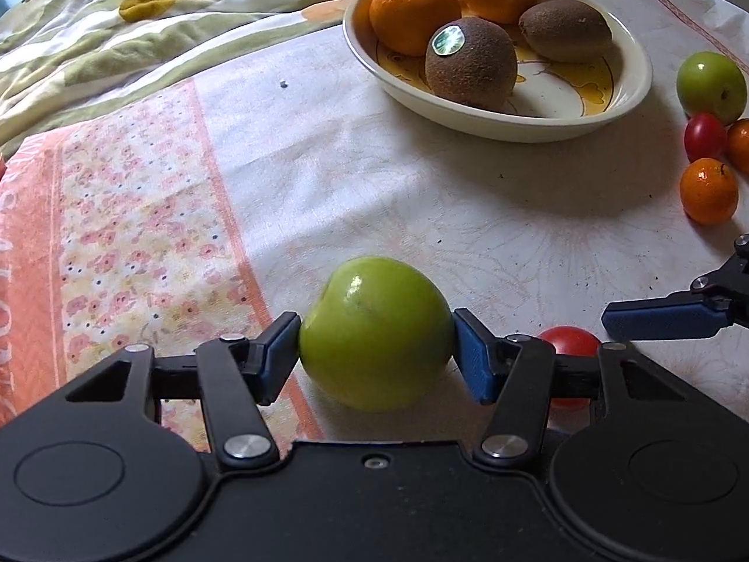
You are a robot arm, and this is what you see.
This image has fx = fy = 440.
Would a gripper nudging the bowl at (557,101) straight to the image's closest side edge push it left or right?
right
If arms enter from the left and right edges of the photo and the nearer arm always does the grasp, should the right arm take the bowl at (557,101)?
yes
